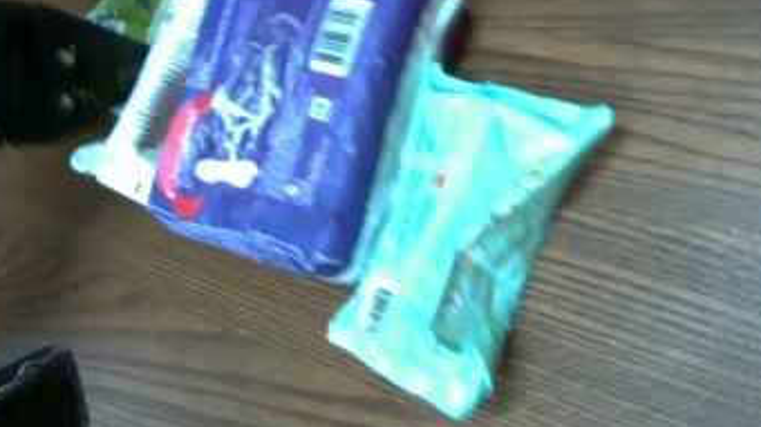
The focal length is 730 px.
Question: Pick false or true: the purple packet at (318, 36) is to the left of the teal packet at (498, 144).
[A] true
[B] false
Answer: [A]

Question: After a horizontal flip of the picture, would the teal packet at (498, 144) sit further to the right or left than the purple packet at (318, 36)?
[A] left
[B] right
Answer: [A]

